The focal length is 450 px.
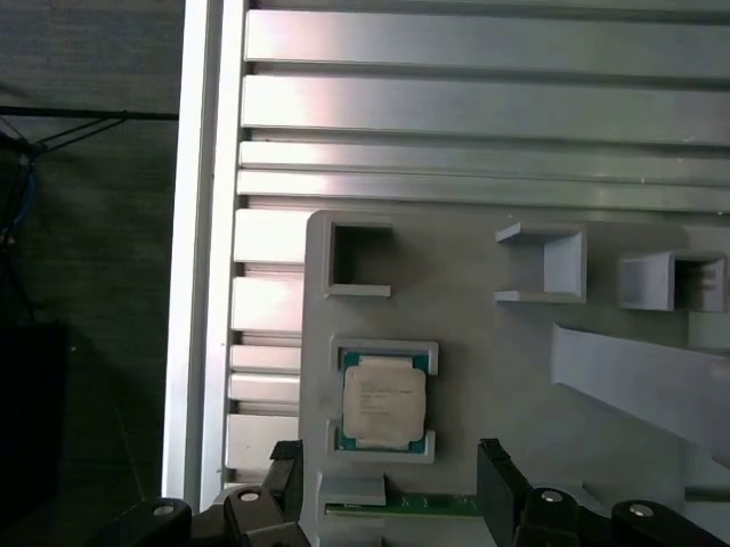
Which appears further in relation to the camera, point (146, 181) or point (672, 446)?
point (146, 181)

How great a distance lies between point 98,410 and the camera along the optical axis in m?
1.098

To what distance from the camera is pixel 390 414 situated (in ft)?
0.788

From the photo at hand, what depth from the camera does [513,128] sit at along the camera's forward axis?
26.4 cm

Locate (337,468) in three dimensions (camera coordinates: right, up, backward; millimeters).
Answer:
(-14, -106, -251)

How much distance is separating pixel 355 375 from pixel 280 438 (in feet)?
0.206

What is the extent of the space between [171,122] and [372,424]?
44.02 inches

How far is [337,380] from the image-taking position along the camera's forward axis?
9.98 inches

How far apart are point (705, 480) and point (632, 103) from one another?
223 millimetres

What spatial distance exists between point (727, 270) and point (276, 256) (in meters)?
0.231

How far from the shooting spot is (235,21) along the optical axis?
267mm

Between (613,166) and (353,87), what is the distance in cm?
16.0

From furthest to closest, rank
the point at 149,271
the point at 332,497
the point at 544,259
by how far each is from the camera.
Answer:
the point at 149,271
the point at 544,259
the point at 332,497

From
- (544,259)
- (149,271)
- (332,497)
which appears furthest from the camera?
(149,271)

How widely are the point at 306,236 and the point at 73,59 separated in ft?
4.121

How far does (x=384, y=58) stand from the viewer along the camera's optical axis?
26.6cm

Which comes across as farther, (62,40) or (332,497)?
(62,40)

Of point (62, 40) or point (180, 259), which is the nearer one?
point (180, 259)

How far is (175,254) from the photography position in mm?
264

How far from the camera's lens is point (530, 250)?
255mm

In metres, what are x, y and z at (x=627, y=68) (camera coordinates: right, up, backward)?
(0.157, 0.124, -0.264)

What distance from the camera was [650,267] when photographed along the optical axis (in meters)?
0.228

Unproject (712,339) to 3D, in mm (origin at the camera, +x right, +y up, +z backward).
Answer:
(203, -35, -259)
